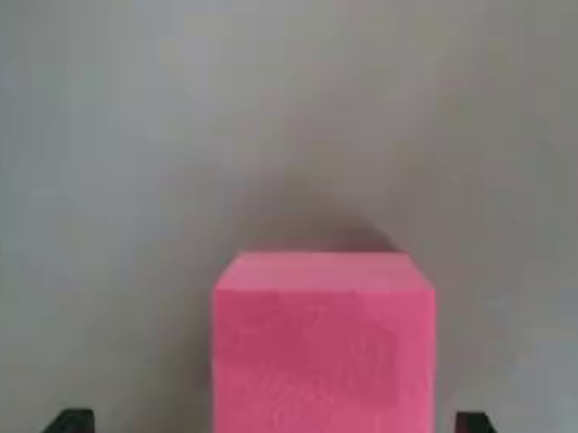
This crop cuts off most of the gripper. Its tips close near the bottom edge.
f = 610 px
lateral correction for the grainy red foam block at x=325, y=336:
right 0.012 m
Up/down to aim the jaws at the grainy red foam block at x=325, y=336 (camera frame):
up
